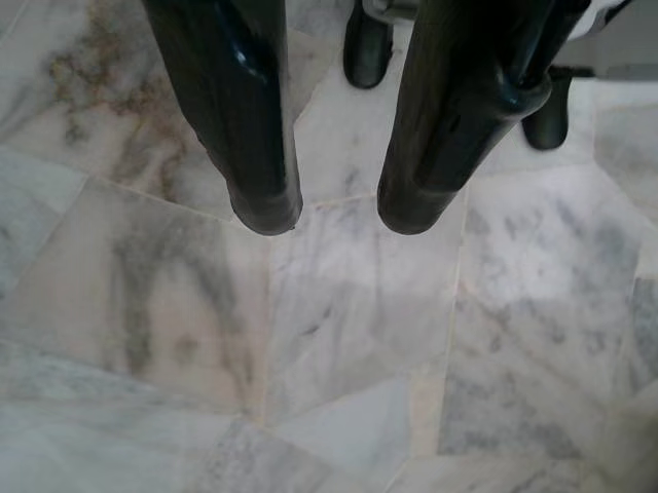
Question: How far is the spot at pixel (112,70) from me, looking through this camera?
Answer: 61.8 centimeters

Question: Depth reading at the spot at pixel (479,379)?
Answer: 72.3 centimeters

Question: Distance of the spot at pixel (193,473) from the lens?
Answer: 73.9 centimeters

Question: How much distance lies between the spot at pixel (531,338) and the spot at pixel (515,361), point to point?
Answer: 4.8 centimeters

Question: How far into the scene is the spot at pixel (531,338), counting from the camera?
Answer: 71.4 centimeters

